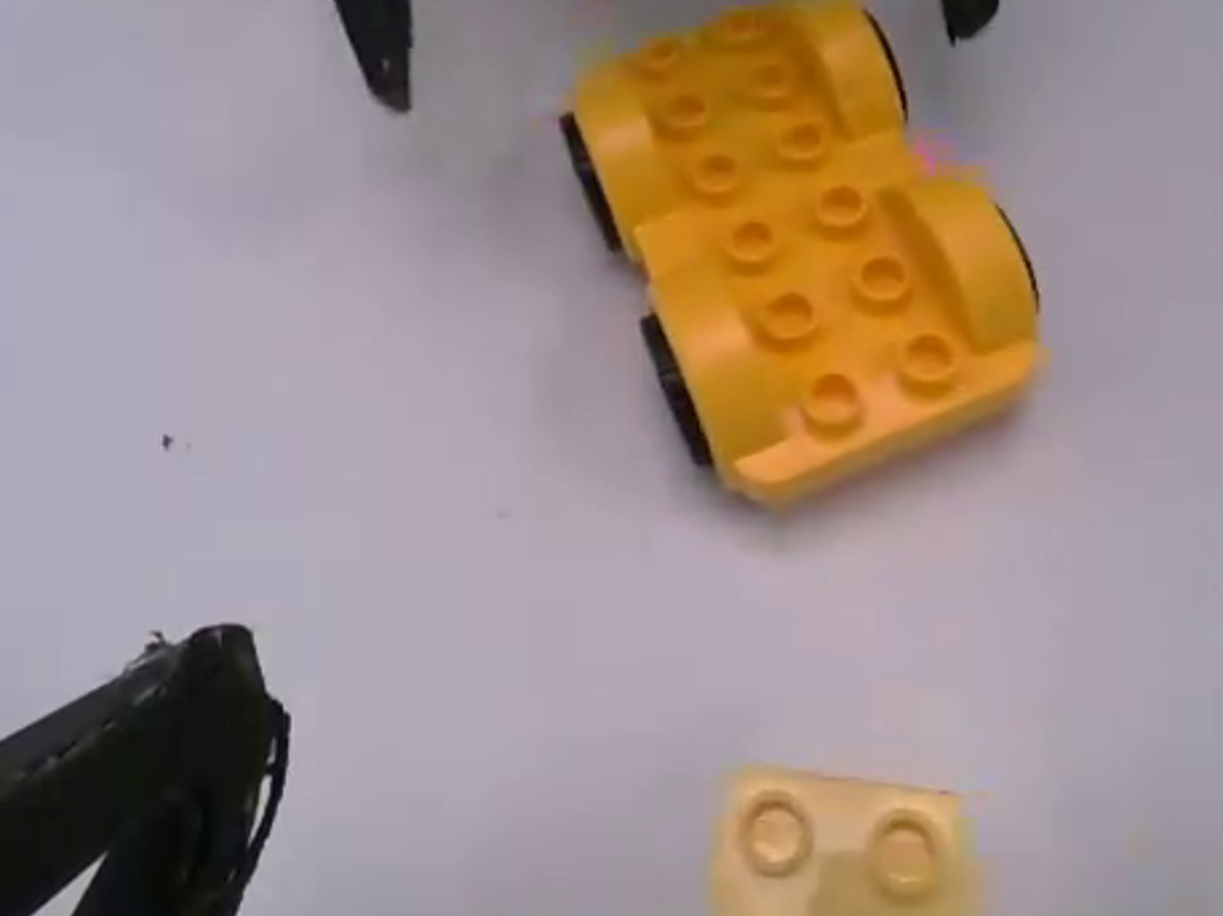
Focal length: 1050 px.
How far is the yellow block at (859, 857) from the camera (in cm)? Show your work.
True size ≈ 3.2 cm
Endpoints: (714, 857), (970, 857)
Apparent size = 970 − 714 = 256 px
Distance from the camera = focal length × true size ÷ apparent size = 1050 × 3.2 ÷ 256 = 13.1 cm
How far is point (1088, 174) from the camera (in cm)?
20.3
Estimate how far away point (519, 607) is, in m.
0.17
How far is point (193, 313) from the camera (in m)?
0.20
